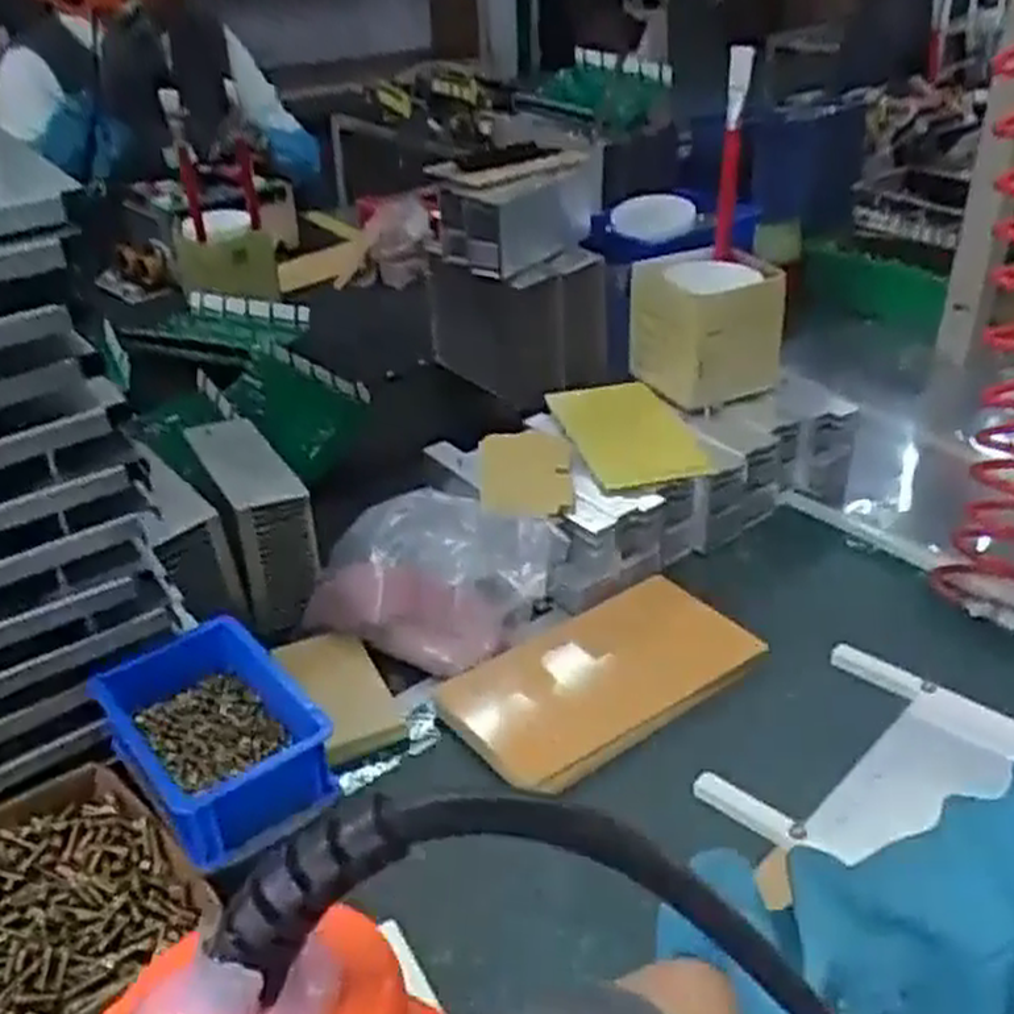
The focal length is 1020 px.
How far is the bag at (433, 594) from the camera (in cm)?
78.5
